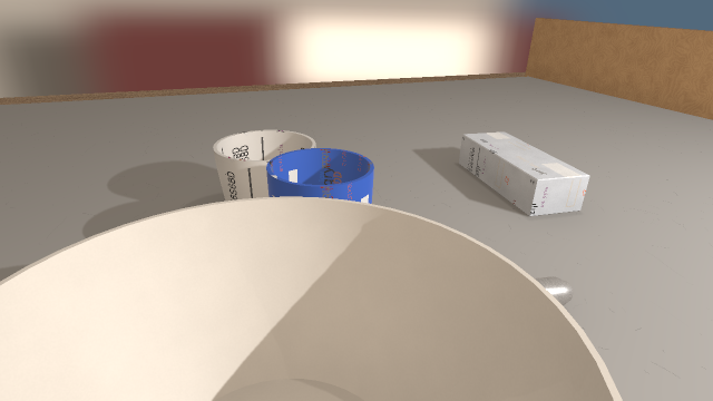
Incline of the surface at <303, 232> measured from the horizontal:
67°
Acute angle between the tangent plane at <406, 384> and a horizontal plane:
53°
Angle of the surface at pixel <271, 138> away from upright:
4°
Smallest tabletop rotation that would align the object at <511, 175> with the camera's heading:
16°
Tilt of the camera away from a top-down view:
65°
